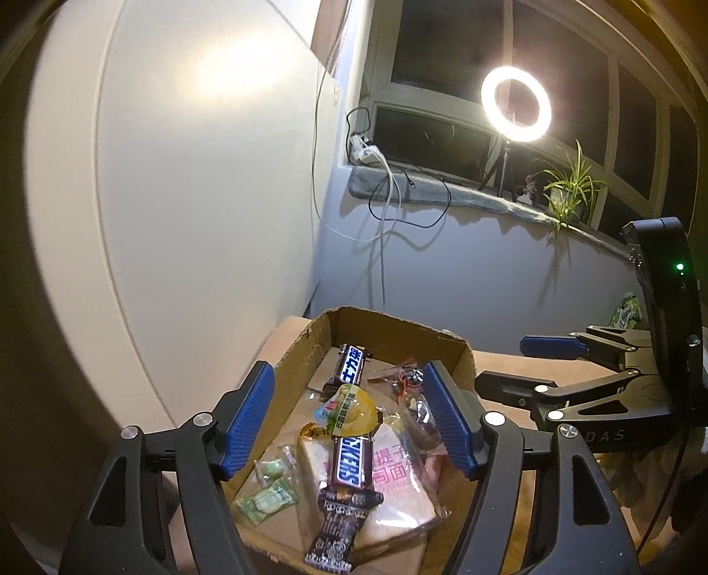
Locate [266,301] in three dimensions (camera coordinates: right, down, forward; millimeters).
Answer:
(-110, 12, 348)

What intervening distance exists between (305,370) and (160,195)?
210 millimetres

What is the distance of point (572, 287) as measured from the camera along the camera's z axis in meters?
0.655

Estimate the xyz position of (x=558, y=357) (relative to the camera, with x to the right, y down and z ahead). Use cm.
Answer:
(16.9, 5.2, 16.4)

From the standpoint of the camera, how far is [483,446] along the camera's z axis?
0.209 feet

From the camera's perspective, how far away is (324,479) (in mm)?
153

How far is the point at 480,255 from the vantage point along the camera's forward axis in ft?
2.209

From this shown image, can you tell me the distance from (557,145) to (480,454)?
172.1 cm

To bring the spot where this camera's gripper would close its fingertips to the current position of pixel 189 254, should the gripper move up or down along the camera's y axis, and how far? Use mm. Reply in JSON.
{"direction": "up", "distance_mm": 60}

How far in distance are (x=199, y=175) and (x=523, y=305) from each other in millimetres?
863

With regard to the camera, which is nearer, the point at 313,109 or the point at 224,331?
the point at 224,331

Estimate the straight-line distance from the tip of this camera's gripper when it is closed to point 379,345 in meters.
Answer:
0.189

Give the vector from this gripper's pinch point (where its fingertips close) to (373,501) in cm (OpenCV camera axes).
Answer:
(1.6, 9.6, 0.0)

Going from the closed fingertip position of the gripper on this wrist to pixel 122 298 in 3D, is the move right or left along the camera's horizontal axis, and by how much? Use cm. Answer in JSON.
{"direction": "left", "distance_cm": 11.1}

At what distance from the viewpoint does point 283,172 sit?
31.4cm

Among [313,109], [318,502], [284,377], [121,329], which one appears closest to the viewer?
[121,329]

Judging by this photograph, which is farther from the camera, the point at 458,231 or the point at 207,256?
the point at 458,231

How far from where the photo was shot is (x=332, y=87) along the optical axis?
0.424 meters

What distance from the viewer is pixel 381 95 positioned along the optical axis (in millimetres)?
1080

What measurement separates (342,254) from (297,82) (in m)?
0.497

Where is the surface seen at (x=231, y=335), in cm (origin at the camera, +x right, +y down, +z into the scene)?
(-11.8, 4.3, 25.1)

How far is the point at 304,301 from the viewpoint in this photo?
0.600 metres

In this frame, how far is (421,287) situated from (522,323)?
14.88 inches

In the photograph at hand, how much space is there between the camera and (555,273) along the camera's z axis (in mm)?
650

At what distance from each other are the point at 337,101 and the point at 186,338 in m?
0.572

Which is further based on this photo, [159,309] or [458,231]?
[458,231]

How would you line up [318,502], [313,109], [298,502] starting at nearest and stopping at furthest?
[318,502] < [298,502] < [313,109]
